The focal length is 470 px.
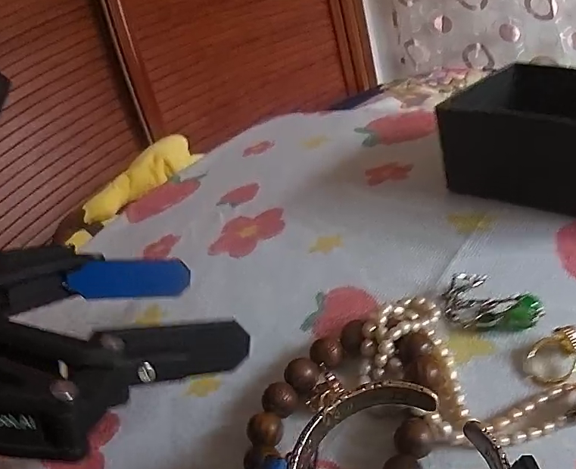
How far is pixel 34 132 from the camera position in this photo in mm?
807

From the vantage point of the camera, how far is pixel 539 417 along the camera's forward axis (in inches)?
5.10

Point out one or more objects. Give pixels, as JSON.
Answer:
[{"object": "brown wooden bead bracelet", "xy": [327, 439]}, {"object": "gold ring", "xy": [554, 359]}, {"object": "pearl strand", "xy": [453, 381]}]

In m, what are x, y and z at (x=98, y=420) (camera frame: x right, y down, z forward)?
(-0.053, 0.044, 0.110)

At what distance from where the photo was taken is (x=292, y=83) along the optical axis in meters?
1.265

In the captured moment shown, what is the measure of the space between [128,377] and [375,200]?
0.677 feet

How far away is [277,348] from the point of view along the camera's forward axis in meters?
0.205

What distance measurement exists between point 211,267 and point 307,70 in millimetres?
1131

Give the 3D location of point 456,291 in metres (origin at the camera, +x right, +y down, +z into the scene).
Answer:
(0.074, 0.024, 0.196)

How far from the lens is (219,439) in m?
0.172

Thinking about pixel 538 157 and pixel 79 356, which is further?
pixel 538 157

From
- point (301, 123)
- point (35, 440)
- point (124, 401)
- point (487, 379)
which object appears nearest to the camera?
point (35, 440)

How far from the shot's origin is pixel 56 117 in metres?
0.837

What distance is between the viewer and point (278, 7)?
3.849 feet

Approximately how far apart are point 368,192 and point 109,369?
221 mm

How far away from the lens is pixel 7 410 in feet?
0.325

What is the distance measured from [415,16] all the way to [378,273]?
224.9 cm

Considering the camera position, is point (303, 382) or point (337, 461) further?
point (303, 382)
